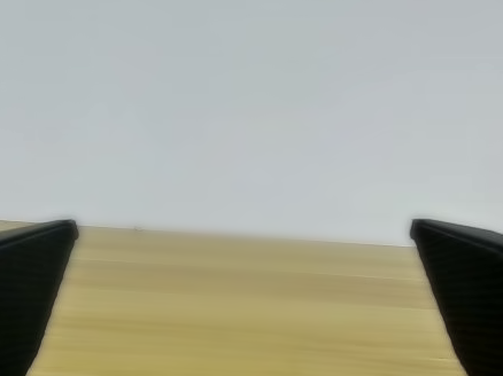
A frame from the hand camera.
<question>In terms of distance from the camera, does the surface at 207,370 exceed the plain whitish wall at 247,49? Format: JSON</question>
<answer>{"result": false}</answer>
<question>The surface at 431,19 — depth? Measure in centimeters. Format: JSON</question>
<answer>{"result_cm": 59.6}</answer>
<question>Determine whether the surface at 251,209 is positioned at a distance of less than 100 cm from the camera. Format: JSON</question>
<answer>{"result": true}</answer>
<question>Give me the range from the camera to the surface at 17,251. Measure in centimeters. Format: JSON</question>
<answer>{"result_cm": 7.0}</answer>
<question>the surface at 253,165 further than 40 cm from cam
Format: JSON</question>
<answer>{"result": true}</answer>
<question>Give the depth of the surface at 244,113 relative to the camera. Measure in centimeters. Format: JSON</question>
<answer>{"result_cm": 62.4}</answer>
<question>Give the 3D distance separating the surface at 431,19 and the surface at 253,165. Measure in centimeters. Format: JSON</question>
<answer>{"result_cm": 38.6}</answer>
